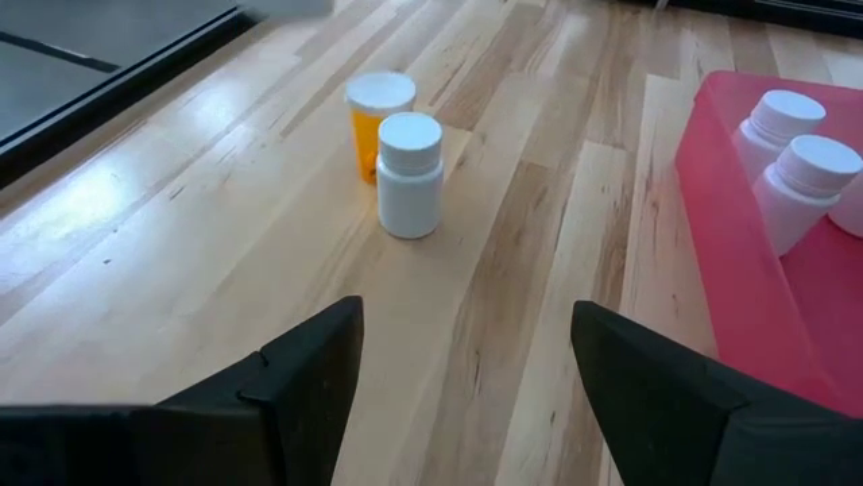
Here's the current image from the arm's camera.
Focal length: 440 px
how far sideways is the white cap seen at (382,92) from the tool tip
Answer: left 1.7 inches
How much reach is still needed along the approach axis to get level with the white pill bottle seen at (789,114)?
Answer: 7.3 inches
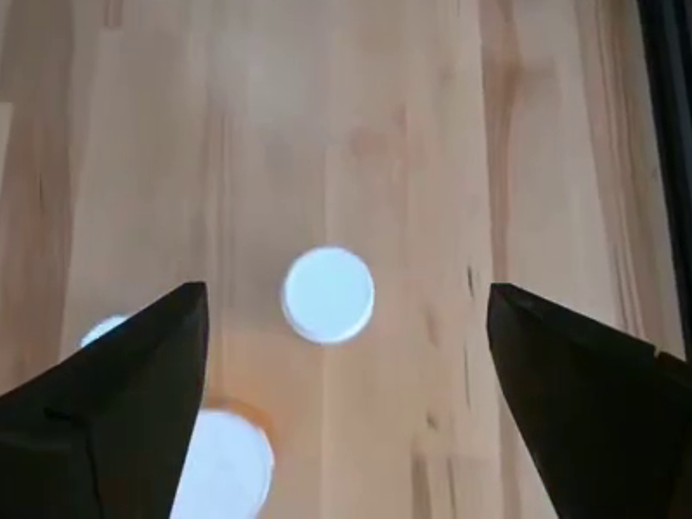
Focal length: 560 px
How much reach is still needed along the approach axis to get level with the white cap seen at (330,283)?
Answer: 4.0 inches
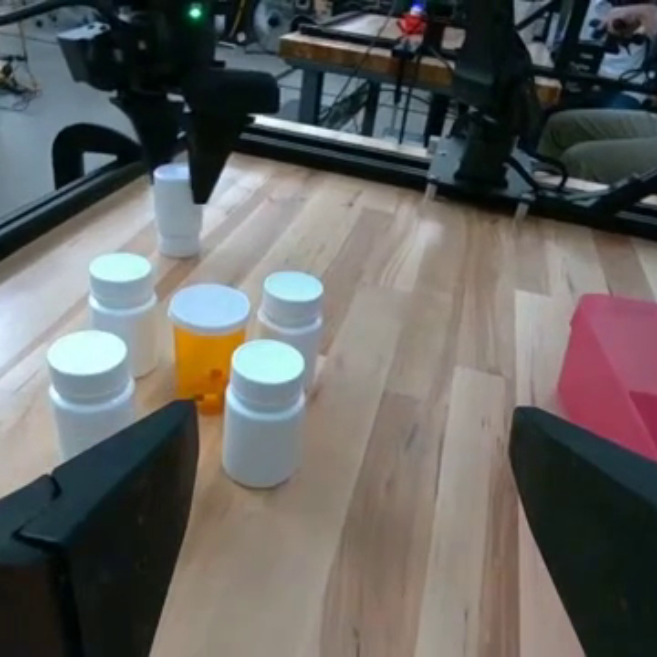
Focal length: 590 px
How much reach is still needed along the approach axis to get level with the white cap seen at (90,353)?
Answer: 6.3 inches
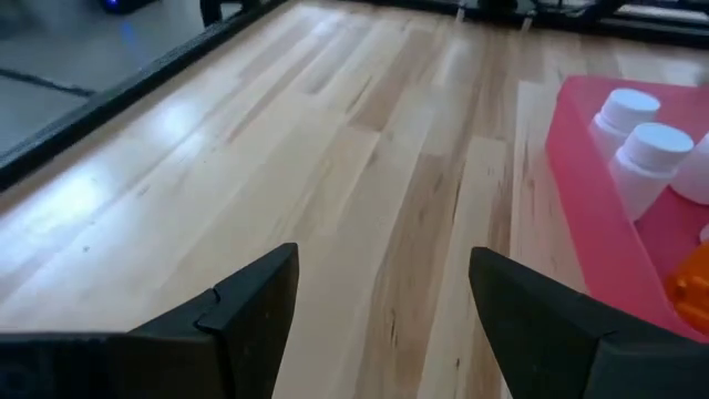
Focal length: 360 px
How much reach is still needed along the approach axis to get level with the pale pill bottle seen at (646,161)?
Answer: 6.0 inches
